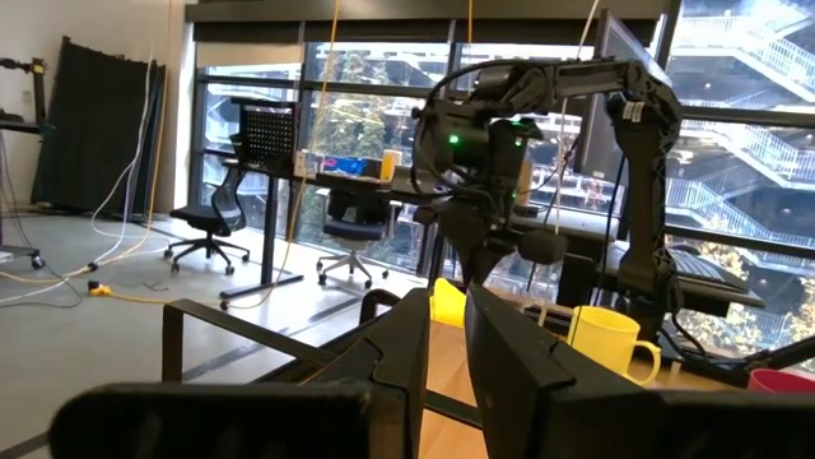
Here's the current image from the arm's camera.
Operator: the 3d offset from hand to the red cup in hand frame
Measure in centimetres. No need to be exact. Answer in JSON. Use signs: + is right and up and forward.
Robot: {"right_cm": 30, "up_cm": -19, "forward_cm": 20}
